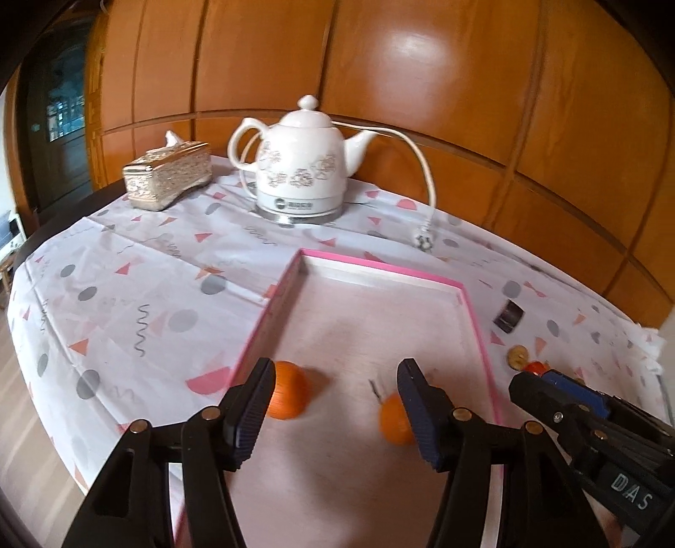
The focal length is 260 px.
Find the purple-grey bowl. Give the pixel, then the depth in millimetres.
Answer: There isn't a purple-grey bowl in this view.
Locate the white electric kettle and estimate the distance from the camera (millimetres).
Answer: 302,165, 320 millimeters
The spot at 270,101 — depth? Use millimetres.
Answer: About 430 millimeters from the camera.
240 millimeters: is the spot at 209,102 farther than that from the camera? Answer yes or no.
Answer: yes
